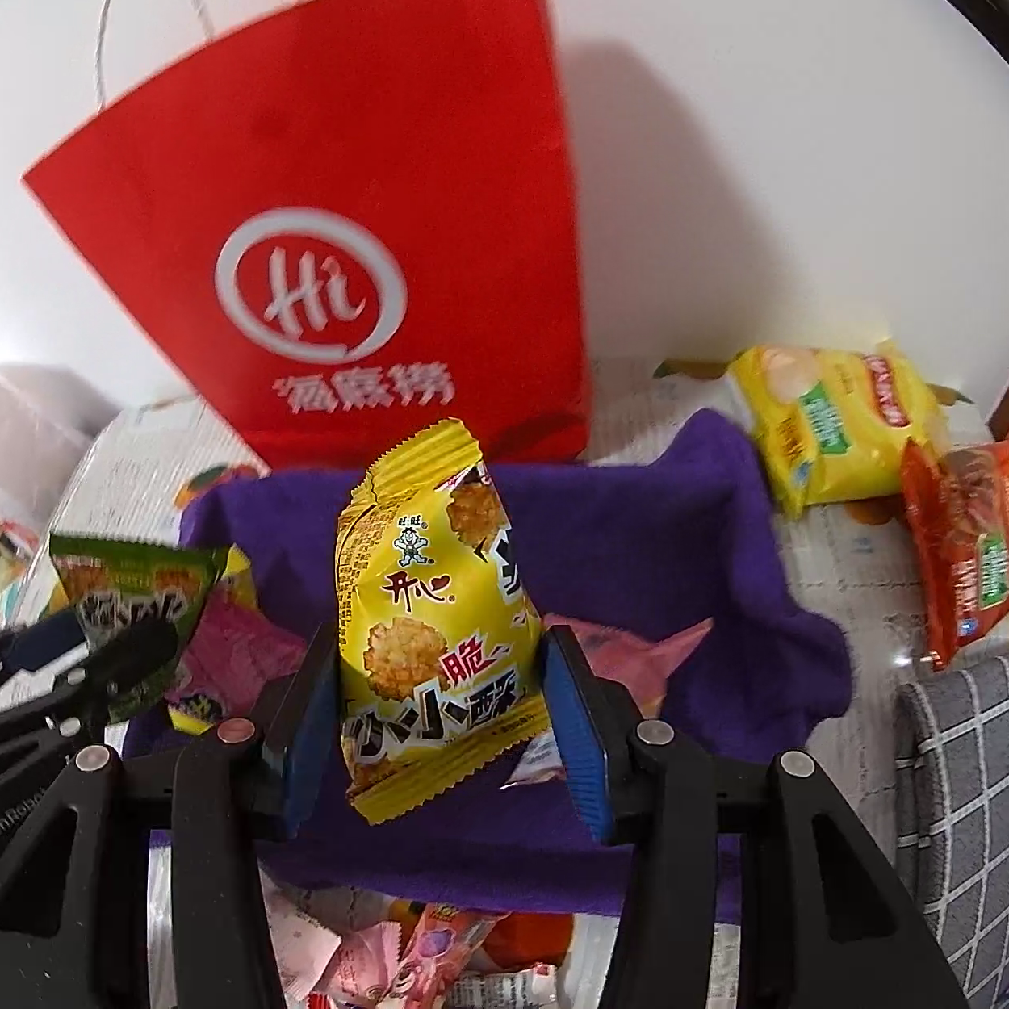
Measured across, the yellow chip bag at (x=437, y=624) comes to 4.5 cm.
